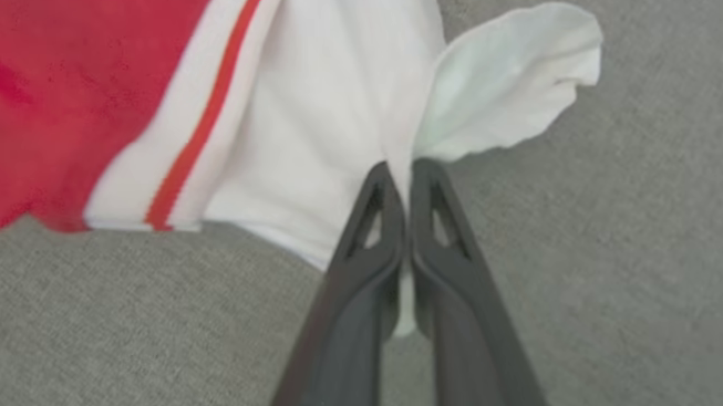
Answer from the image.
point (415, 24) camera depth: 0.163 m
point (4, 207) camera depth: 0.176 m
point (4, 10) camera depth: 0.176 m
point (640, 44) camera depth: 0.197 m
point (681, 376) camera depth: 0.193 m
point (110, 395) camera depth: 0.185 m
